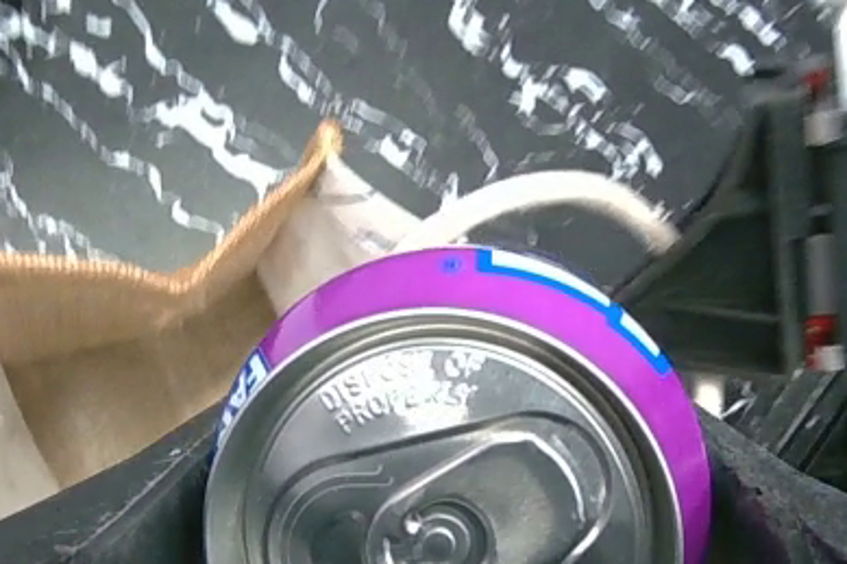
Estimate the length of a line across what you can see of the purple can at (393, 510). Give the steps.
Physical span ≈ 6.2 cm
Endpoints: (207, 510), (708, 510)
Span in the image = 708 − 207 = 501 px
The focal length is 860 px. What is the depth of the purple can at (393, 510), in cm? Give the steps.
Depth = focal length × physical span ÷ span in the image = 860 × 6.2 ÷ 501 = 10.6 cm
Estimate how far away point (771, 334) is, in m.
0.290
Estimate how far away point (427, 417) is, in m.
0.102
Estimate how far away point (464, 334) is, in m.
0.103
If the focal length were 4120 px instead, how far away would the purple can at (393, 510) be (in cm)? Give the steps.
Depth = focal length × physical span ÷ span in the image = 4120 × 6.2 ÷ 501 = 51.0 cm
